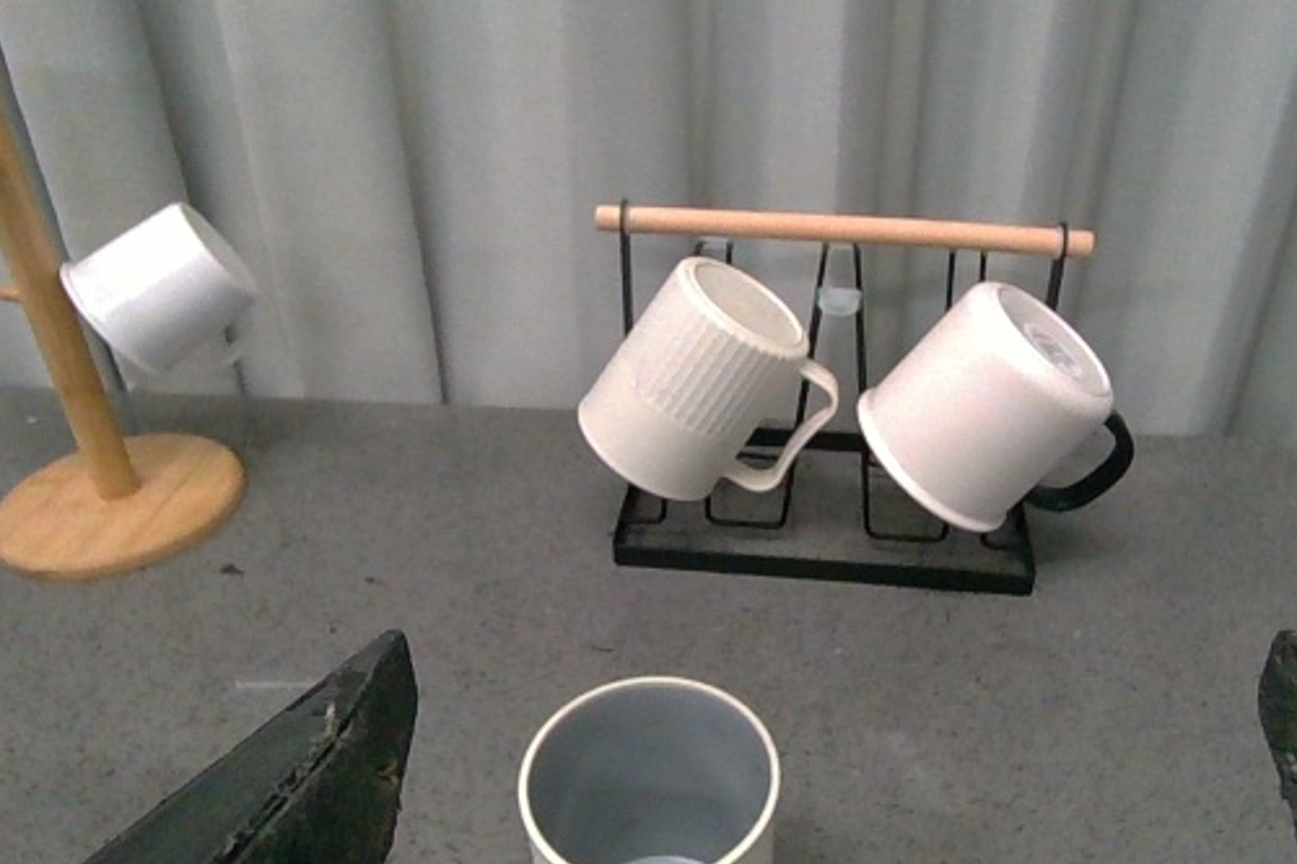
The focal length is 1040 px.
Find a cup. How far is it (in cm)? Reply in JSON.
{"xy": [647, 784], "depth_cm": 38.0}
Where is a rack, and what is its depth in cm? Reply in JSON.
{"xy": [735, 533], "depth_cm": 57.9}
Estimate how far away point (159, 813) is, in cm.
7.2
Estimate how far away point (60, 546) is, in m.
0.55
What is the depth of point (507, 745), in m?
0.45
